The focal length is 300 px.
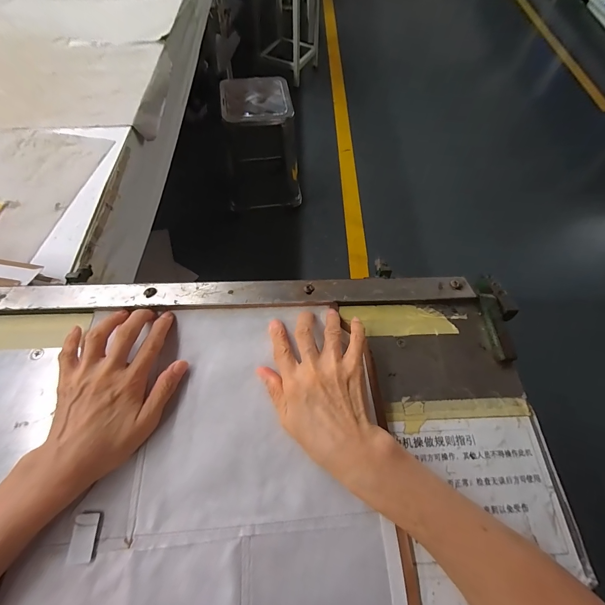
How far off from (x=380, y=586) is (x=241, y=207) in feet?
5.152

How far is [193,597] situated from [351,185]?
1763mm

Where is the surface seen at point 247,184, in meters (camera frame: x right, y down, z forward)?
(-0.285, -0.614, 1.547)

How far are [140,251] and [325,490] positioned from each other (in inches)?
25.75

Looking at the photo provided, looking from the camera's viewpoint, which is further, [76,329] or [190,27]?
[190,27]

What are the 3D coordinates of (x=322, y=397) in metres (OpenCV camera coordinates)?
(0.018, 0.083, 0.258)

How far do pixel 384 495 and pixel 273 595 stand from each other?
0.119 m

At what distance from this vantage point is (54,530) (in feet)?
0.800

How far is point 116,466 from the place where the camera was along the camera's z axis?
0.856ft

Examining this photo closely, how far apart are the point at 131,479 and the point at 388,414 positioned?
0.246 meters

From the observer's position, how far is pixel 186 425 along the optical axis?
0.287 m

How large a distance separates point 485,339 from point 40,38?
1.313 meters

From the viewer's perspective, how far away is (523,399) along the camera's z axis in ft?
1.012

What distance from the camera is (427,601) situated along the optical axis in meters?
0.238

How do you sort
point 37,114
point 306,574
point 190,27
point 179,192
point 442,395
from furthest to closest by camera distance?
point 179,192 > point 190,27 > point 37,114 > point 442,395 > point 306,574

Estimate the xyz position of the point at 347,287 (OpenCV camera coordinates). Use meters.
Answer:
(0.053, -0.017, 0.355)

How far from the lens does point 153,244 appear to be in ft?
4.482

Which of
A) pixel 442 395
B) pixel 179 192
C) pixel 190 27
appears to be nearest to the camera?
pixel 442 395

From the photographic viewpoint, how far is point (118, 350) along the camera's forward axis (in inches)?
10.92

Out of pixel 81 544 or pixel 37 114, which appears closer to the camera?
pixel 81 544

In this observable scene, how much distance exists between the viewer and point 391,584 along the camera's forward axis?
0.237 metres

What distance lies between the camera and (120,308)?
12.99 inches

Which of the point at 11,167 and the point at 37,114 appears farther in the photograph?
the point at 37,114
